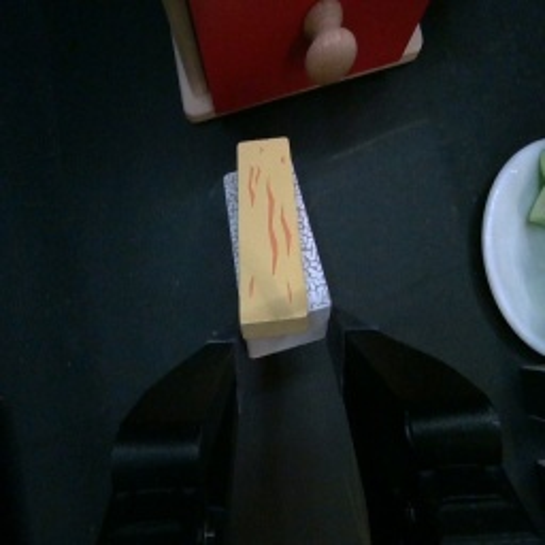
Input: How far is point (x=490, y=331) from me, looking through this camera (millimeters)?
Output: 198 millimeters.
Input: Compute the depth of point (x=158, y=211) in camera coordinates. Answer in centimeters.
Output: 20.6 centimeters.
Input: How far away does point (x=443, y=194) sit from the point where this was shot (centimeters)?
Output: 21.0 centimeters.
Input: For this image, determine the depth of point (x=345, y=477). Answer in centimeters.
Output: 19.0 centimeters.
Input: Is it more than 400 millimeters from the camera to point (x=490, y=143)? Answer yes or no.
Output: No.
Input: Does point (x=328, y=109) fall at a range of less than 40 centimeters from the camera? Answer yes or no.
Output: Yes.
